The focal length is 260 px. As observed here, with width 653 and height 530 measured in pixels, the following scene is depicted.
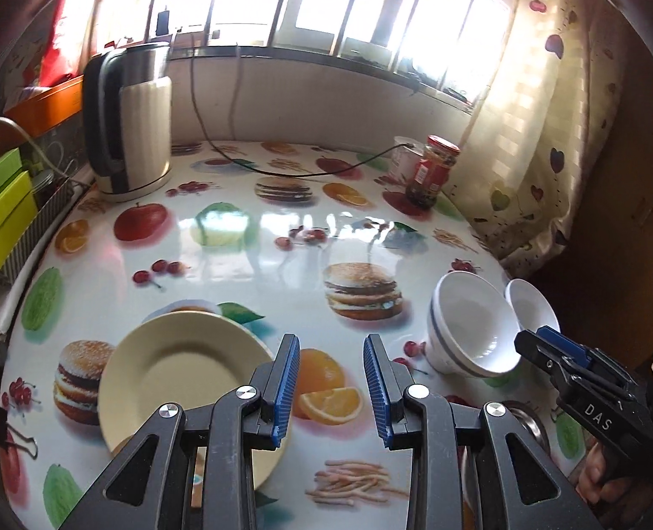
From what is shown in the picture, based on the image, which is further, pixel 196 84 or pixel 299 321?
pixel 196 84

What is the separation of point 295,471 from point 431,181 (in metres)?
0.473

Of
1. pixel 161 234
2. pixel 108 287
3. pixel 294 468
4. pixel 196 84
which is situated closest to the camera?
pixel 294 468

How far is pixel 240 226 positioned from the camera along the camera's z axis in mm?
321

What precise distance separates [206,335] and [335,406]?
0.394 feet

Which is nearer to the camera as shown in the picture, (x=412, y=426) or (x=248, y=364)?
(x=412, y=426)

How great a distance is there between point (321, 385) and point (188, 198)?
0.314 metres

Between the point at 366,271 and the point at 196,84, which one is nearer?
the point at 366,271

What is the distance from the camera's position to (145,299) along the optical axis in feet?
0.715

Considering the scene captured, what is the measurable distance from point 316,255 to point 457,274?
16.4 cm

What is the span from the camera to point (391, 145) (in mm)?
608

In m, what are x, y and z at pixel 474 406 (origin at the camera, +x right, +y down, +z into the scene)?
(0.158, 0.148, 0.214)

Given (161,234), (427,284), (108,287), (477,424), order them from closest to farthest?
1. (477,424)
2. (108,287)
3. (161,234)
4. (427,284)

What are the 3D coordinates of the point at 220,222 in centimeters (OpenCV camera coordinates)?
(-13.7, -5.7, 31.9)

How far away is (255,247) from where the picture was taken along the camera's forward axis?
0.986ft

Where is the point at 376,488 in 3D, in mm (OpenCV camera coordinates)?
(39, 177, 149)

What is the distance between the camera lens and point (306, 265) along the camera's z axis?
0.984ft

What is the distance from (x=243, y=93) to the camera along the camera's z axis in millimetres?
449

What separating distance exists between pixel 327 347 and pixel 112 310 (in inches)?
8.85

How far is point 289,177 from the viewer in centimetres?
44.2

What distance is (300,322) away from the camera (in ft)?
0.808

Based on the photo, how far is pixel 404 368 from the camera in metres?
0.092

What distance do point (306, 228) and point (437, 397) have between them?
0.298 meters
